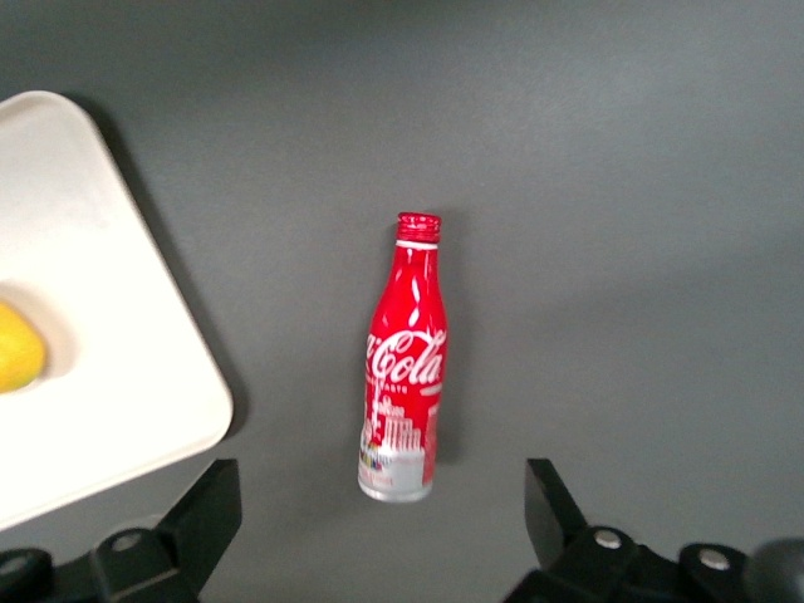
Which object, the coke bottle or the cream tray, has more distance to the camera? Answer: cream tray
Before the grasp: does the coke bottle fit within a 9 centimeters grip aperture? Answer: Yes.
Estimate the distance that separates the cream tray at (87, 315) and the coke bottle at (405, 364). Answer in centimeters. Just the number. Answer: 23.5
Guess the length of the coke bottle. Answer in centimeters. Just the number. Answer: 18.7
